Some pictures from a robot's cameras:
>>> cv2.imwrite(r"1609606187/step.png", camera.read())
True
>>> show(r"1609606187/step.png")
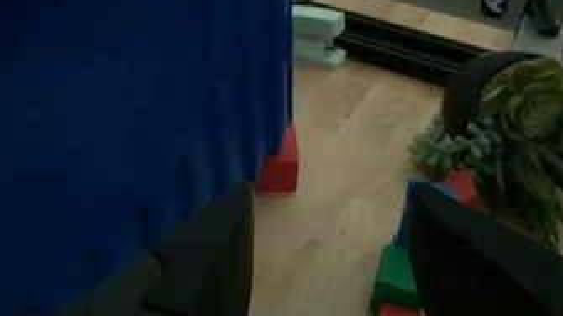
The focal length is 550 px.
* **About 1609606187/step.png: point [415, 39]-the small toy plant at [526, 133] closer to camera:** the small toy plant at [526, 133]
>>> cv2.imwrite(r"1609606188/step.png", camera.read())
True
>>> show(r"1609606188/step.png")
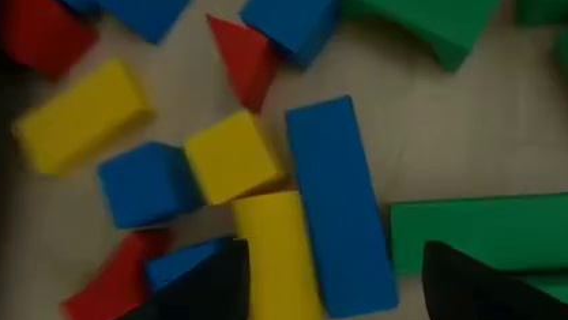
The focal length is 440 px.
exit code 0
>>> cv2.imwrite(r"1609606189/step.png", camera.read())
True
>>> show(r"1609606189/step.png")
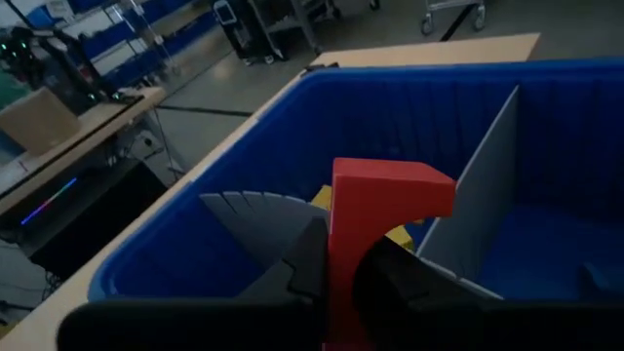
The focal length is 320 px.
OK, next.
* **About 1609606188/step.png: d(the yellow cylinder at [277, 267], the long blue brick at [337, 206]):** 3.6 cm
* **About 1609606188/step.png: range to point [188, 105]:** 21.6 cm
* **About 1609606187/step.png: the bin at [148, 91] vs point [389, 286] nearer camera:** the bin at [148, 91]
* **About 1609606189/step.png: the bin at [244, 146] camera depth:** 40.7 cm
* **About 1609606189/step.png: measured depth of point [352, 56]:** 110.2 cm
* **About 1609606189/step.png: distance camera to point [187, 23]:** 471.2 cm
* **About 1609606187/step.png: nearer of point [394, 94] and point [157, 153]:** point [157, 153]
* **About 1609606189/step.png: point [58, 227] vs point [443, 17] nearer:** point [58, 227]
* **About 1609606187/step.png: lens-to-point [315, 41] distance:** 56.8 cm
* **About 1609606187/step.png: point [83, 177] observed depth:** 19.2 cm
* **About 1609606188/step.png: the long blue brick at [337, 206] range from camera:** 18.3 cm
